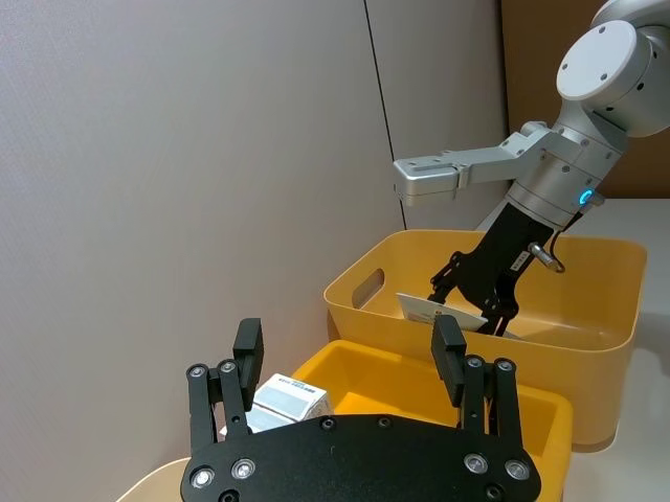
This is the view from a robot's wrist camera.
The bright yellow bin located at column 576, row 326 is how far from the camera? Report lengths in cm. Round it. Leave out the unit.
50
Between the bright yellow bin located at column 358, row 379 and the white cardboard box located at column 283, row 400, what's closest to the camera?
white cardboard box
